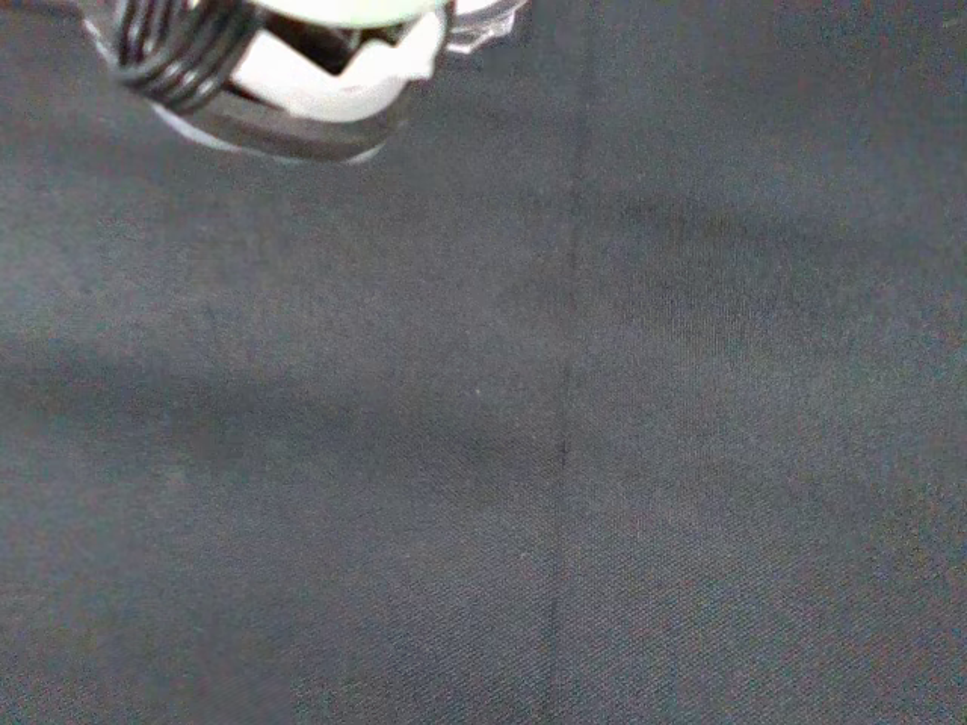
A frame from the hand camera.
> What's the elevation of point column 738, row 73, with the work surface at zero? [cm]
It's 0.0 centimeters up.
